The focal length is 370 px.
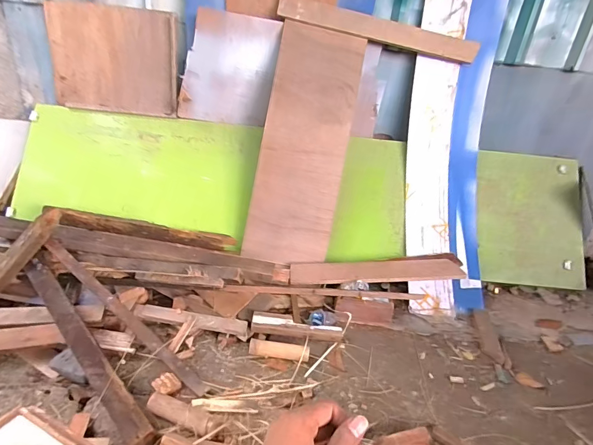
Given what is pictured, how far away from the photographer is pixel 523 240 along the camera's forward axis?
157.0 cm

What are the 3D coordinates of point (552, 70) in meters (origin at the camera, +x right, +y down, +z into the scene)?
(1.056, -0.627, 1.521)

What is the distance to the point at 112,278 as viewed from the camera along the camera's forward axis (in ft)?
3.86

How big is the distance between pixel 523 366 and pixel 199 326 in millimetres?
1094

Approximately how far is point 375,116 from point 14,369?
1.59 meters

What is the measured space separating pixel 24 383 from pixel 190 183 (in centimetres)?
87.6

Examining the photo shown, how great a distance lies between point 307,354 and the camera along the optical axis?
114.8 cm

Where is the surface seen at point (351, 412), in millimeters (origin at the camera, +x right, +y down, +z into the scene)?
(152, 529, 1028)

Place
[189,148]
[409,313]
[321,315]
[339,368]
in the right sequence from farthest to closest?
1. [189,148]
2. [409,313]
3. [321,315]
4. [339,368]

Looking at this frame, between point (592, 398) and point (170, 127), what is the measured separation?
1805 mm

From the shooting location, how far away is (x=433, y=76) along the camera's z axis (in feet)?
4.93

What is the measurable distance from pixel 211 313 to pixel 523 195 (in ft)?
4.52

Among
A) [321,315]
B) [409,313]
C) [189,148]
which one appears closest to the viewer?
[321,315]

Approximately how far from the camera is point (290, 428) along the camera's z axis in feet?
1.00

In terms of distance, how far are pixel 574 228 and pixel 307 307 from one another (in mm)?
1189

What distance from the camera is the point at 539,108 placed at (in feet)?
5.31

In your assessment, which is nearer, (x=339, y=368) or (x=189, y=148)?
(x=339, y=368)

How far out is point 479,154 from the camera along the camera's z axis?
1.57 metres

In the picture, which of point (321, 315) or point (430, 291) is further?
point (430, 291)

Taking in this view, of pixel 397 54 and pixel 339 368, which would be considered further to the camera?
pixel 397 54

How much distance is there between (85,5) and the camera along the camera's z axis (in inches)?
58.11

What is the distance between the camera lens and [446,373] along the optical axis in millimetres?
1183

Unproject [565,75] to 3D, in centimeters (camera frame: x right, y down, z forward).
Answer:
(111.3, -60.6, 152.4)
